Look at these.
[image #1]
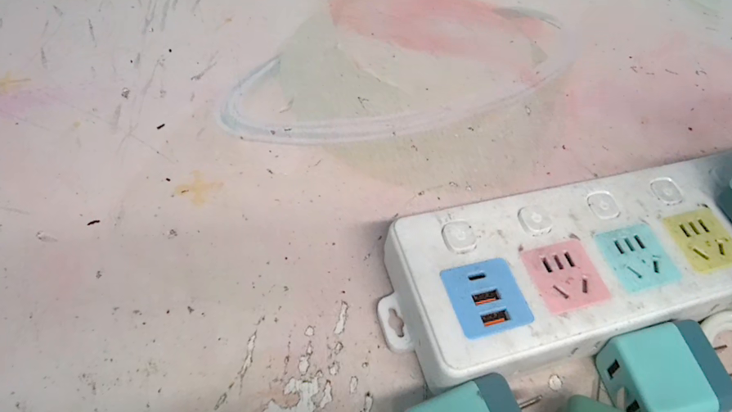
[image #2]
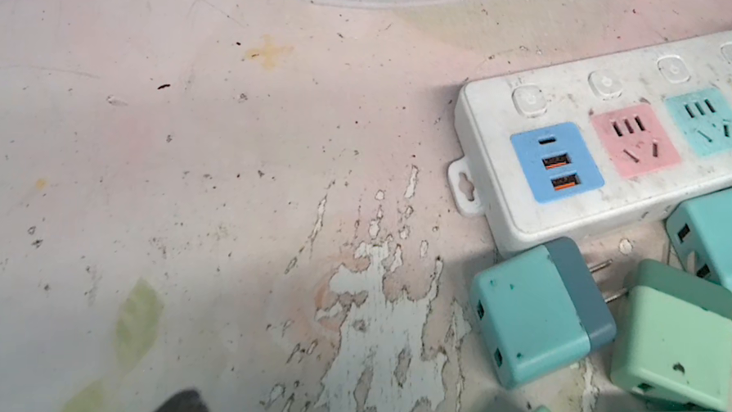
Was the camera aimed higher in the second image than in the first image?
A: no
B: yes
A

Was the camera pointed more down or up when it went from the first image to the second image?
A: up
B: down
B

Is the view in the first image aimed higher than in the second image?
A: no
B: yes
B

